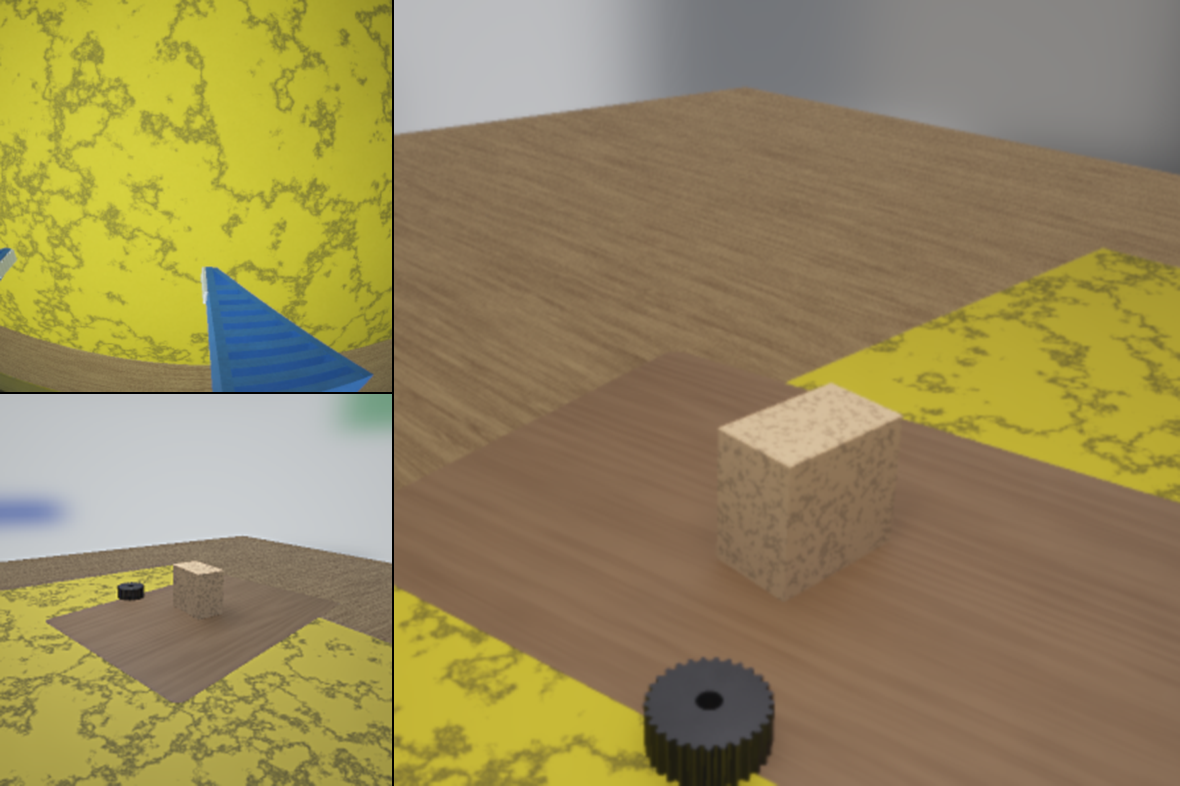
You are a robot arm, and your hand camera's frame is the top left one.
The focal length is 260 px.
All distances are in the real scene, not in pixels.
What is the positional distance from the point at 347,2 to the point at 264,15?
0.260ft

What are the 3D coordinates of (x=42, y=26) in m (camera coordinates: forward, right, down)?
(0.150, -0.119, -0.129)

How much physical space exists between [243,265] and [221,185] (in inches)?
3.31

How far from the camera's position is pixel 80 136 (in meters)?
0.187

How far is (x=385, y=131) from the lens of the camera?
0.633ft

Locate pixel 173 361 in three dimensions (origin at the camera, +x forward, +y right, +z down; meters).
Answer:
(0.301, -0.027, 0.217)

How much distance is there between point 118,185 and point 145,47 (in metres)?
0.107

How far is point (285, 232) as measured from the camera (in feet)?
0.745

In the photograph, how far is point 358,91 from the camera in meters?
0.179

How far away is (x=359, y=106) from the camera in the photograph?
184 millimetres

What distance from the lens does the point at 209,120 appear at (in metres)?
0.187

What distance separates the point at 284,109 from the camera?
0.185m

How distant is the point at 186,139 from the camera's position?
0.628 feet

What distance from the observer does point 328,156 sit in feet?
0.658

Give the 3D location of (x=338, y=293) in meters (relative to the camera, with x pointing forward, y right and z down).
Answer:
(0.265, 0.166, 0.117)
